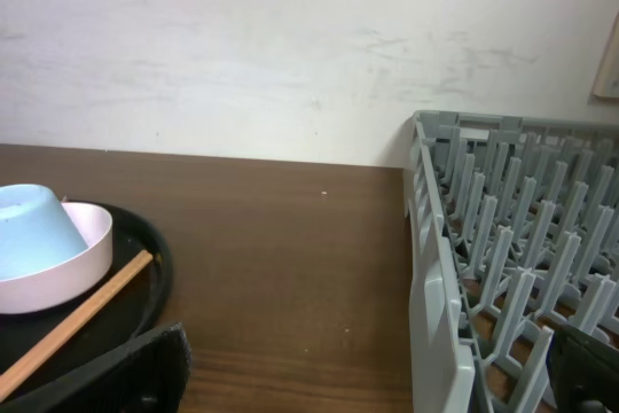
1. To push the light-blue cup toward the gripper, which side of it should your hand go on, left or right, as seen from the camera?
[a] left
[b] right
[a] left
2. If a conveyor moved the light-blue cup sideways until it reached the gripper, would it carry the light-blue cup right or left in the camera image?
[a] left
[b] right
[b] right
